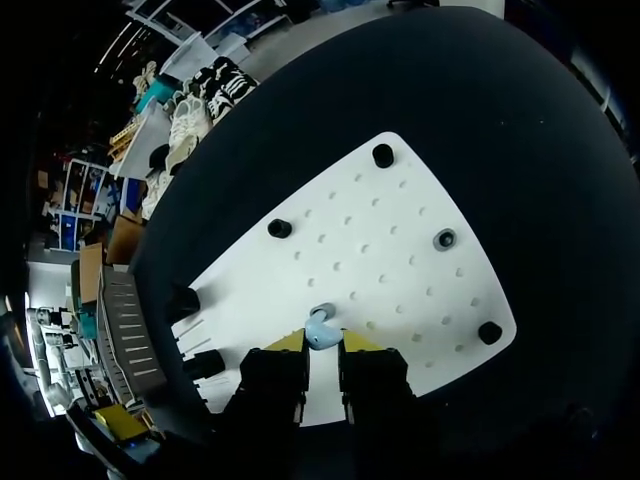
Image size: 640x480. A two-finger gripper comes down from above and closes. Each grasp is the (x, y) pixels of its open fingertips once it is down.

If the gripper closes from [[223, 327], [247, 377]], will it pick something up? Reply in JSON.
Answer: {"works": false, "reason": "misses"}

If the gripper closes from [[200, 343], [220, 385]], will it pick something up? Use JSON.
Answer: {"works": true}

